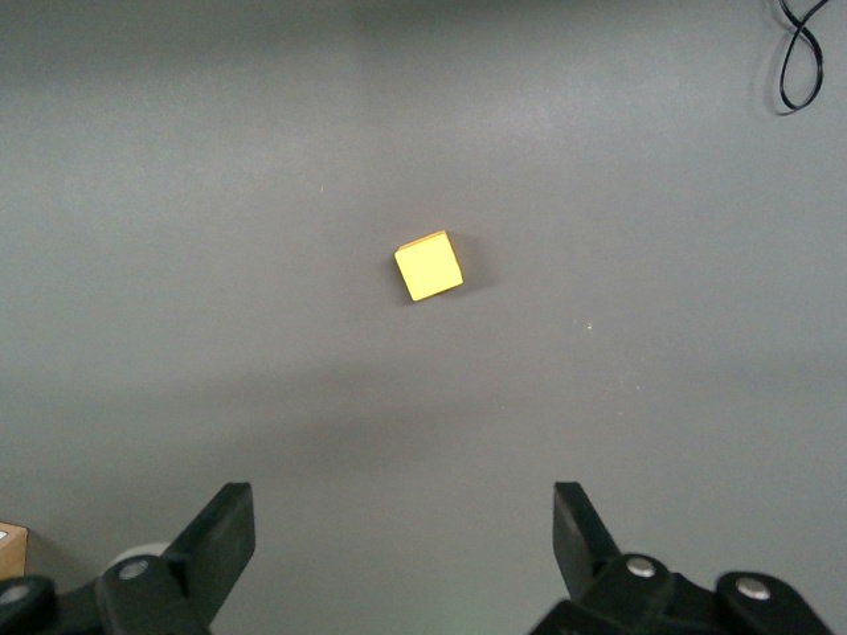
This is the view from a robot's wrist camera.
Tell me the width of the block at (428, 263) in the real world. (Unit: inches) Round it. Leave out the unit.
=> 2
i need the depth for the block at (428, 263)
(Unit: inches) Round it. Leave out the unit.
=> 19
